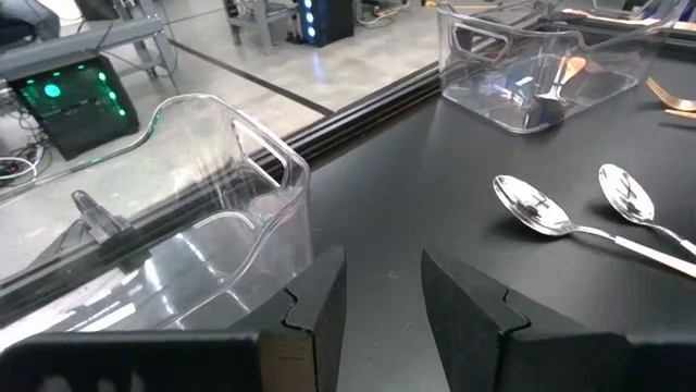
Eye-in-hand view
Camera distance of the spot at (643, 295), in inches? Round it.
9 in or so.

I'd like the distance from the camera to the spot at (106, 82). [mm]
2050 mm from the camera.

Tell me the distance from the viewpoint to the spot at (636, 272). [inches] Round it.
Close to 9 in.

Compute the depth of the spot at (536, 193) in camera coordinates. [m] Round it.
0.28 m or so.

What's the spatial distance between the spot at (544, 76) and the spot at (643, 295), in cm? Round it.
Roughly 21 cm in a straight line.

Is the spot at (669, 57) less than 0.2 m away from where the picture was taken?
No

